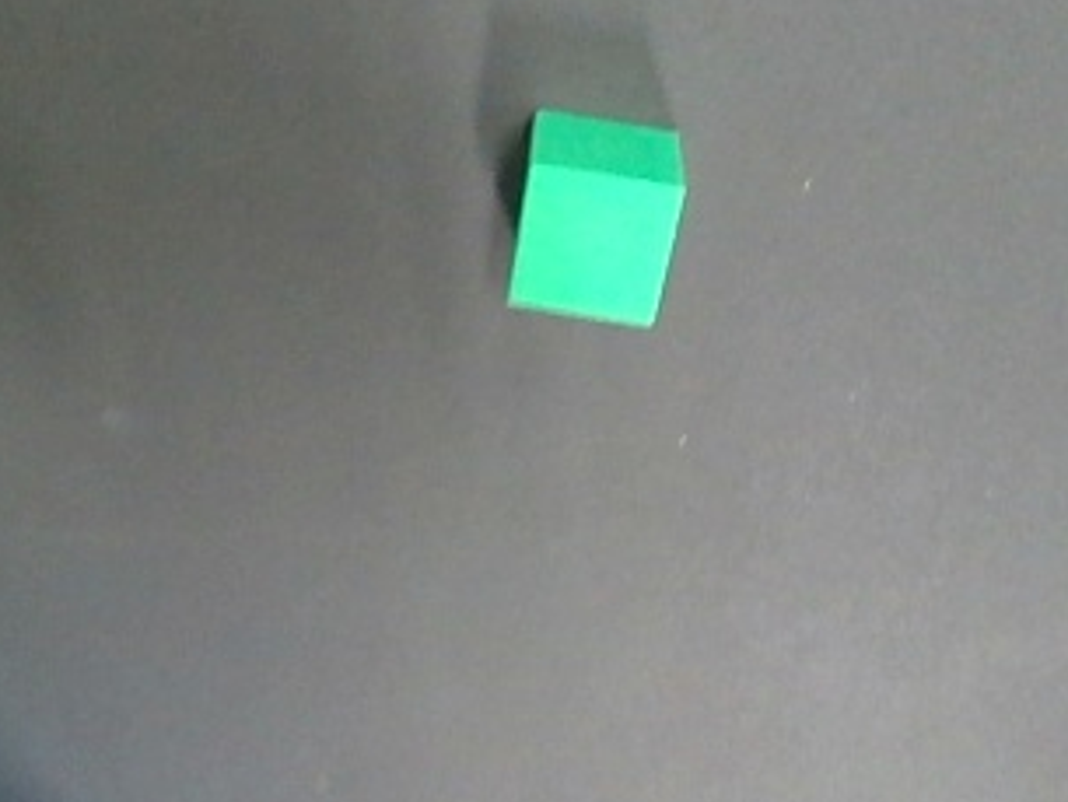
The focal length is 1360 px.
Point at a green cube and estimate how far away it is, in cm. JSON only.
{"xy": [600, 215], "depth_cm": 30.5}
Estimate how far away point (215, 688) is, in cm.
45.0
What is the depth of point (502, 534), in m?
0.404
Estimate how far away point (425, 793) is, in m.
0.474
